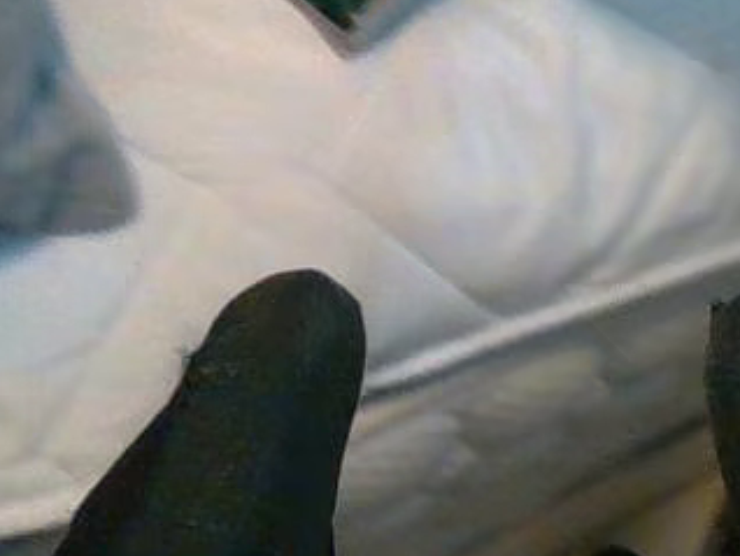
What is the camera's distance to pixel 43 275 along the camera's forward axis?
0.267m

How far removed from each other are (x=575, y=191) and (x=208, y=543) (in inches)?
11.12

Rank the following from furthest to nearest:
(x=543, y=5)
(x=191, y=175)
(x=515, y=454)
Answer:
(x=515, y=454) → (x=543, y=5) → (x=191, y=175)

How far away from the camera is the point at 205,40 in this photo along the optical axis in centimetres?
30.2

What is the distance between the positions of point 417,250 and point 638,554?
63.0 centimetres

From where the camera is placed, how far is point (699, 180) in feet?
1.149

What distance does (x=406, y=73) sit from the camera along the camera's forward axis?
12.16 inches

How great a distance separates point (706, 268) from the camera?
1.235ft

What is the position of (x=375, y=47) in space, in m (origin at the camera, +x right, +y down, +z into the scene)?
(0.002, -0.076, 0.309)

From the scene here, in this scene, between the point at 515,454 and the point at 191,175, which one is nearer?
the point at 191,175

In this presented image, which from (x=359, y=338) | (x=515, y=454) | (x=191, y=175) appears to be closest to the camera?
(x=359, y=338)

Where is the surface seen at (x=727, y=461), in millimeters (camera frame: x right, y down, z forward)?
(36, 19, 92)

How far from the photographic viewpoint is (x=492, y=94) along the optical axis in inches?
12.40

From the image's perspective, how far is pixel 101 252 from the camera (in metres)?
0.273

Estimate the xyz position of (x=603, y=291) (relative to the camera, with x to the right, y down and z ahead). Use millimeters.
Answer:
(90, 6, 358)

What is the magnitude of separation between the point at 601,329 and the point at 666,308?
34 mm

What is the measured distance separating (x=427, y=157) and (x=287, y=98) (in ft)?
0.159

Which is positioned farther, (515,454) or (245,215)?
(515,454)

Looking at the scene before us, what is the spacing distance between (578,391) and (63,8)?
25.5 centimetres

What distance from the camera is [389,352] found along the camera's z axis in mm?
321

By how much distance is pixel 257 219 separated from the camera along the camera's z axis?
288 mm

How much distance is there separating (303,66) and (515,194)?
83mm
